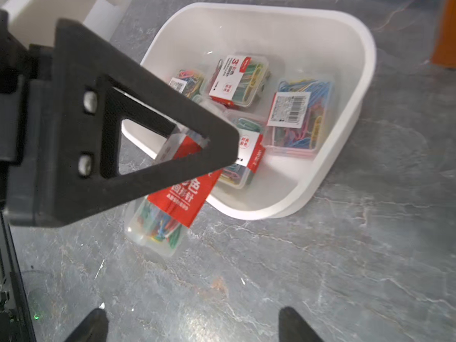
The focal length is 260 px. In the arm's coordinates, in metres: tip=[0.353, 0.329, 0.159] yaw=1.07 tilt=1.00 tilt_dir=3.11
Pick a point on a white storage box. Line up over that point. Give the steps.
White storage box: pixel (309, 41)
Spot straight below the gripper: (299, 299)
Offset right in the picture ≈ 0.046 m
Offset up in the picture ≈ 0.188 m
Picture right, in the arm's axes = (cos(yaw), sin(yaw)) = (cos(1.07), sin(1.07)) = (0.480, 0.877)
Picture up, in the arm's axes = (-sin(yaw), cos(yaw)) = (-0.877, 0.480)
Move = offset right * picture right + offset up * picture up = 0.046 * (0.480, 0.877) + 0.188 * (-0.877, 0.480) = (-0.143, 0.131) m
New position = tip + move = (0.353, 0.329) + (-0.143, 0.131) = (0.210, 0.460) m
Distance to move = sqrt((-0.143)^2 + 0.131^2) = 0.194 m
Lined up already (within 0.02 m)? 0.194 >= 0.02, so no
